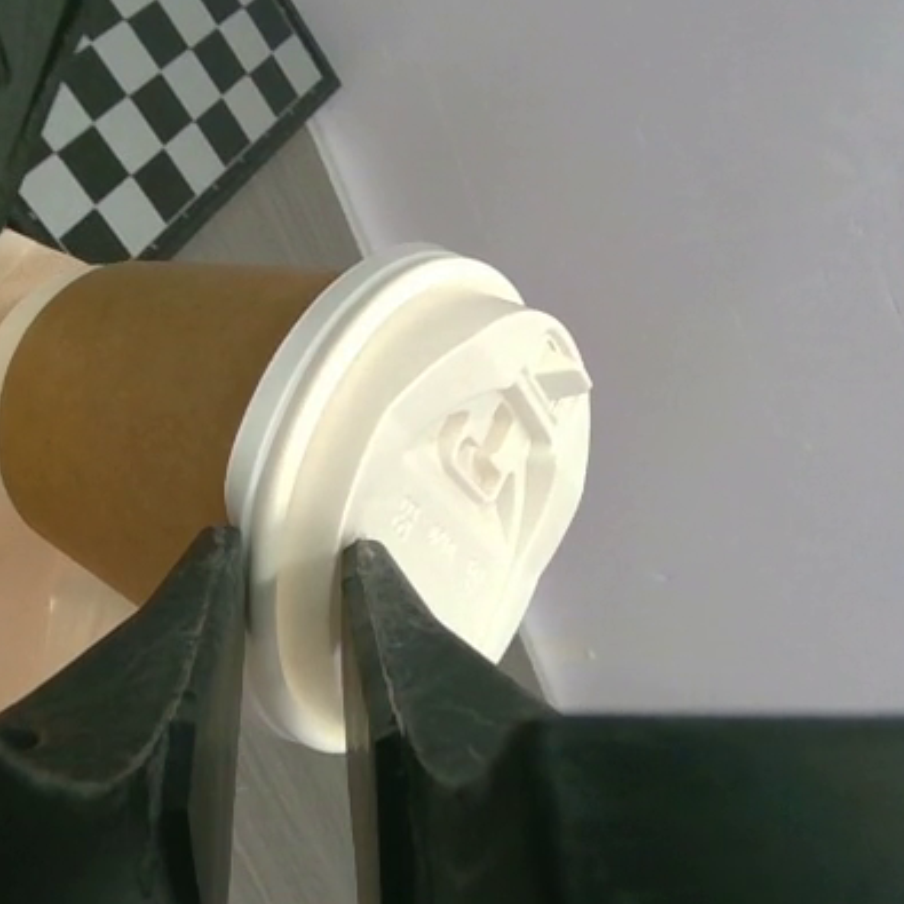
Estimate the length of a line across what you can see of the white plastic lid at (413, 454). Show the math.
Real span ≈ 8.2 cm
Endpoints: (278, 726), (503, 275)
Apparent span = √((503 - 278)² + (726 - 275)²) = 504 px
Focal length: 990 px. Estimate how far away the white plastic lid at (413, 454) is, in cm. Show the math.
Distance = focal length × real span / apparent span = 990 × 8.2 / 504 = 16.1 cm
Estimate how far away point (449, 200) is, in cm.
72.8
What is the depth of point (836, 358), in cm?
62.1
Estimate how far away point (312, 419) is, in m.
0.14
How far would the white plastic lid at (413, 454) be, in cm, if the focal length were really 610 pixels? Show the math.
Distance = focal length × real span / apparent span = 610 × 8.2 / 504 = 9.9 cm
